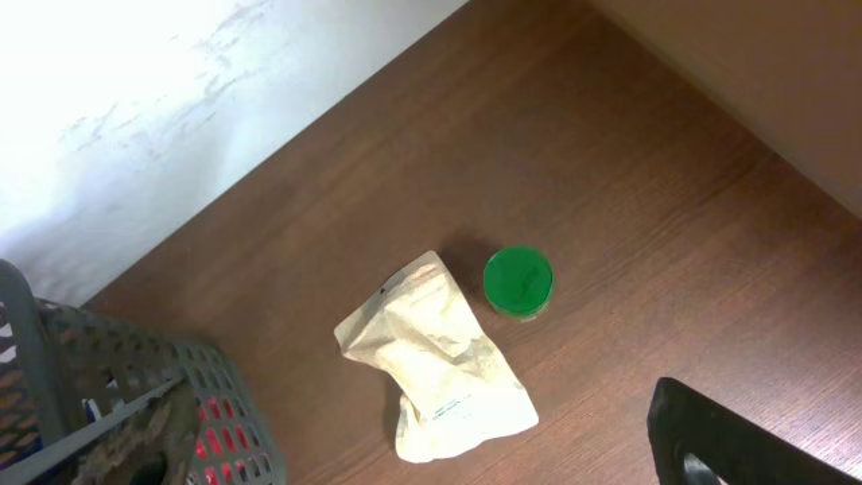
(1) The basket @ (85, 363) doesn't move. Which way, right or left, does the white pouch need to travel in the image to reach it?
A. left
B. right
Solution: A
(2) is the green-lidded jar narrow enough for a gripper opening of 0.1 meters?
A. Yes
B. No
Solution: A
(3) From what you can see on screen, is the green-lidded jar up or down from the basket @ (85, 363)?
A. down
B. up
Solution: B
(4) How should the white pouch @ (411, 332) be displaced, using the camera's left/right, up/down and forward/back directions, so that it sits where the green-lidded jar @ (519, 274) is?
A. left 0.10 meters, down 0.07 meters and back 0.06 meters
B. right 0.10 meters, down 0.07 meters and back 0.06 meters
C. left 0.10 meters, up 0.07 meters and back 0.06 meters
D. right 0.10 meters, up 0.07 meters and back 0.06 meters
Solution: D
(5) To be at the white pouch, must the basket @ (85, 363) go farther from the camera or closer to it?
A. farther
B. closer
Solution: A
